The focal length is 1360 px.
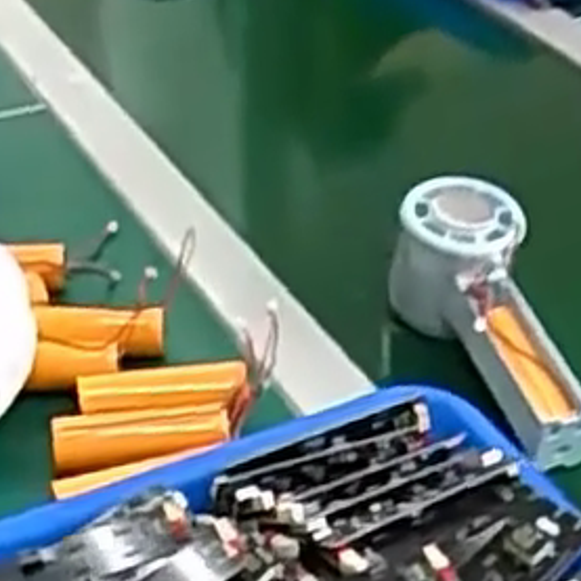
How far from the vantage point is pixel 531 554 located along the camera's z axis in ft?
1.518

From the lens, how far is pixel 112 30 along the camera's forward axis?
46.34 inches

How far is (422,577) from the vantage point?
1.488ft

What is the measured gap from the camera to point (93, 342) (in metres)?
0.611

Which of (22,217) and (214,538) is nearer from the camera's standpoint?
(214,538)

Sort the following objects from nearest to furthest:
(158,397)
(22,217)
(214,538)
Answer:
(214,538) → (158,397) → (22,217)

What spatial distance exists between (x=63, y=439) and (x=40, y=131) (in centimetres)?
29.5

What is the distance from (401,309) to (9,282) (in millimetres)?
187

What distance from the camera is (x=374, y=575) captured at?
46.0 centimetres

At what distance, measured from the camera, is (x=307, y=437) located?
1.766ft

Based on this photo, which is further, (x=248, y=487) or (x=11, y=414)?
(x=11, y=414)

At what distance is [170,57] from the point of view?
3.901 ft

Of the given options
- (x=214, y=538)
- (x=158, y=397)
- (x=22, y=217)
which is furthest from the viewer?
(x=22, y=217)

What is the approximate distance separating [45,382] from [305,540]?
0.551 feet

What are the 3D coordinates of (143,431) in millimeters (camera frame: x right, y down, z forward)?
(-60, 57, 557)

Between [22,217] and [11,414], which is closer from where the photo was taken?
[11,414]

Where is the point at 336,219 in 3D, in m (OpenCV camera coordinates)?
(0.058, -0.089, 1.702)

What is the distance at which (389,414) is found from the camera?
54.8 cm

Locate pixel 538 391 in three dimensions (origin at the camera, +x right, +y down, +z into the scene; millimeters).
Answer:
(106, 43, 578)

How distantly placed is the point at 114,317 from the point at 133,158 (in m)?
0.246

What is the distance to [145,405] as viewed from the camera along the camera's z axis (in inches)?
22.36

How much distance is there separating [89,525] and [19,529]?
25mm

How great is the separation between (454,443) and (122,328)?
6.75 inches
